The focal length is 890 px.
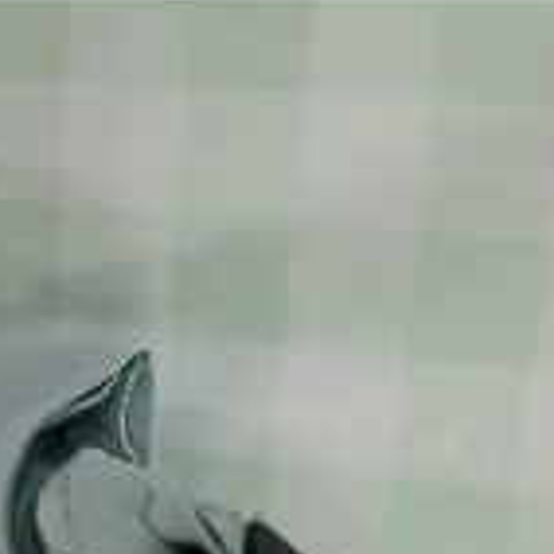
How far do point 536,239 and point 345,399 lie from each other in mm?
76

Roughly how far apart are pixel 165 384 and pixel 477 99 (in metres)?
0.132

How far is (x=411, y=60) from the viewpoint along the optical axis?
280 millimetres

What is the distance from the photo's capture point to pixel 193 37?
288 mm

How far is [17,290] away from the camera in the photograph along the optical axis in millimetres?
302

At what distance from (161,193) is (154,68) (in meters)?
0.039

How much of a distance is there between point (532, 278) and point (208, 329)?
0.336 feet

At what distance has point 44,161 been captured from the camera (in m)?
0.298

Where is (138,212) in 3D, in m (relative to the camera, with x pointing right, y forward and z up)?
(-0.045, 0.294, 0.021)

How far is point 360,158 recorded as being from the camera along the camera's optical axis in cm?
28.3

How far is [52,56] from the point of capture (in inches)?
11.62

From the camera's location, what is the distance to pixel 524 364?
28.1cm

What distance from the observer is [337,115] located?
284 mm

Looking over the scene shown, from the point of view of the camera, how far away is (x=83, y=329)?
0.299 metres

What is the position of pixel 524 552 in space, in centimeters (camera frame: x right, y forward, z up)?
(7.9, 28.3, -8.8)

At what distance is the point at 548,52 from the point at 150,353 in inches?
6.00

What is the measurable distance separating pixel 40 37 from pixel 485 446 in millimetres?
194

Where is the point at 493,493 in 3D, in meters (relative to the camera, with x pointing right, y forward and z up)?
(0.069, 0.284, -0.069)
